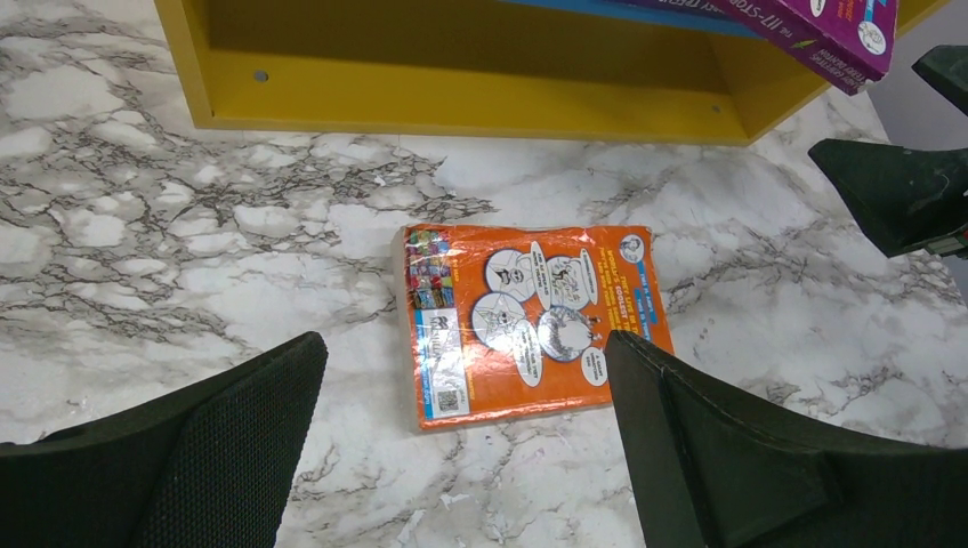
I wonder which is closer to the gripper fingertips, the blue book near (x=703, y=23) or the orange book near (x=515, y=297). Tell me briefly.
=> That's the orange book.
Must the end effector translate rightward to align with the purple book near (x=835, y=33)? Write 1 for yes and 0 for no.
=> 1
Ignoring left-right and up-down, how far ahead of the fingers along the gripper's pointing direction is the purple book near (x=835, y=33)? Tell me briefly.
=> 21.5 centimeters along the approach axis.
